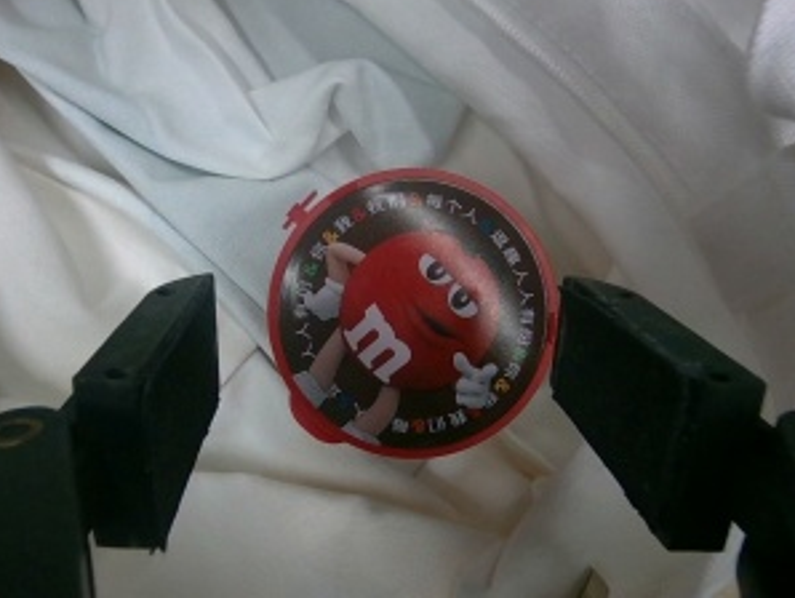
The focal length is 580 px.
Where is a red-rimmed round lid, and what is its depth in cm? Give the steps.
Position in the image: (414, 297)
Opposite edges: (413, 169), (413, 455)
Size in the image = 455 - 169 = 286 px
Actual size: about 6.2 cm
Distance from the camera = focal length * actual size / size in the image = 580 * 6.2 / 286 = 12.6 cm
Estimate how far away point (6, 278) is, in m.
0.183
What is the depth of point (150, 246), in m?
0.197
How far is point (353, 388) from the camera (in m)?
0.126
